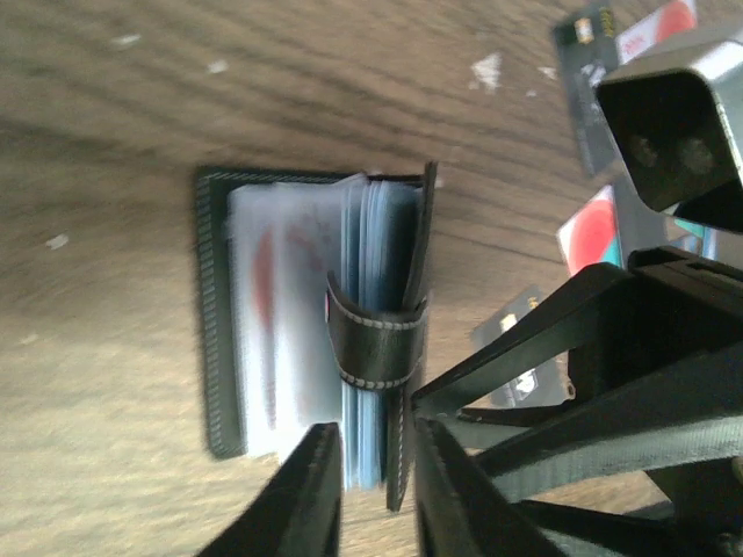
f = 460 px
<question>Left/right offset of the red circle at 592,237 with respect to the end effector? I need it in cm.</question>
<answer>12.8 cm right or so.</answer>
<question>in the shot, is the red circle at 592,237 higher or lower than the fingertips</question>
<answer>The red circle at 592,237 is higher in the shot.</answer>
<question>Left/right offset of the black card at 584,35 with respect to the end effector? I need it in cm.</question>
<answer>11.0 cm right or so.</answer>
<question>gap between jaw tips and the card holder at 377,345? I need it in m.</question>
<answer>0.030 m in a straight line.</answer>
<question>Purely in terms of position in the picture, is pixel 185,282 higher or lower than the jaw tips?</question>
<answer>Pixel 185,282 is higher in the picture.</answer>
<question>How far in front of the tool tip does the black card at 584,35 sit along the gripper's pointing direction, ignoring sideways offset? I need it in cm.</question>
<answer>20.1 cm ahead.</answer>
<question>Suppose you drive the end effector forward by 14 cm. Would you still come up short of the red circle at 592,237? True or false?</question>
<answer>True.</answer>
